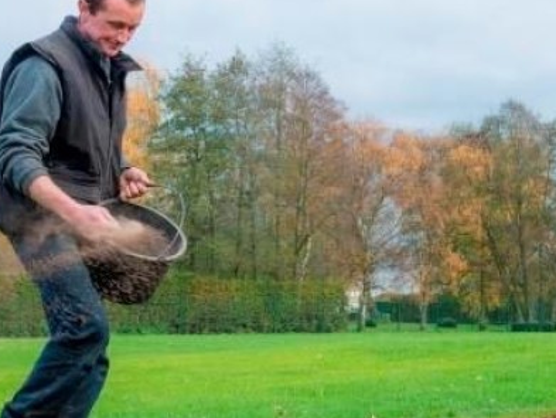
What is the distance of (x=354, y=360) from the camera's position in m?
15.8

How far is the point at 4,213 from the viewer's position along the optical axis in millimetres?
4062

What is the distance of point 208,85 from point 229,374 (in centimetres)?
2389

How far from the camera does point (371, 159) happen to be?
41052 mm

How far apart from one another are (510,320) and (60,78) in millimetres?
39598

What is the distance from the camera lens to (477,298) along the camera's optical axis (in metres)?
41.7

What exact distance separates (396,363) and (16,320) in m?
18.5

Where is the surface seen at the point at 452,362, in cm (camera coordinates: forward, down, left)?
(1462, 194, -218)

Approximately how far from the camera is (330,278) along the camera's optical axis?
39286 mm

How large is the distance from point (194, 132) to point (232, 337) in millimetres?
7015

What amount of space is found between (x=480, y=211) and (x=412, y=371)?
28.6 metres

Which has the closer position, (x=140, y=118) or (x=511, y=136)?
(x=140, y=118)

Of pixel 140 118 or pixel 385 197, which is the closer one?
pixel 140 118

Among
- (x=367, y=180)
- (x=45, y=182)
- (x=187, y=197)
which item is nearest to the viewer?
(x=45, y=182)

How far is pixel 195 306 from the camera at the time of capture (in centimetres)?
3482

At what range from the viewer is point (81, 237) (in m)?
4.04

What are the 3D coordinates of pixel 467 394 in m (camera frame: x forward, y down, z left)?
(8.96, 1.44, -1.46)

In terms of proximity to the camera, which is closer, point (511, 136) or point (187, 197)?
point (187, 197)

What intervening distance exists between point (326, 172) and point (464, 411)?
31.1 m

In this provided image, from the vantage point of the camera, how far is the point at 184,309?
114 feet

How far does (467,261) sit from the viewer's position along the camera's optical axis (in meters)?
41.5

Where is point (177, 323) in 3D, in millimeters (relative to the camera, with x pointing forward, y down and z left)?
(34622, 3299, 2812)

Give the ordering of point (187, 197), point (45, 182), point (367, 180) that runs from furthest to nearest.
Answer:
point (367, 180) → point (187, 197) → point (45, 182)
